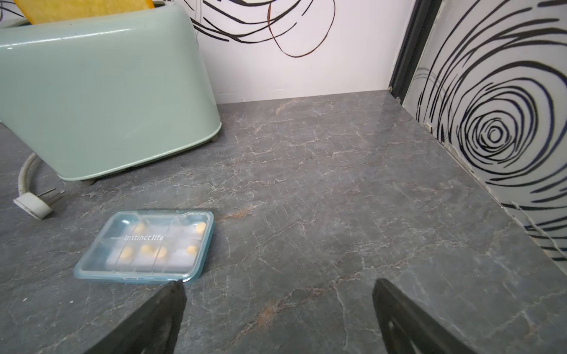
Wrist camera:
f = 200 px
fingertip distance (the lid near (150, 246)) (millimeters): 155
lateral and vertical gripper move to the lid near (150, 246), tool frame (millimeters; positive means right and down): -123, 53
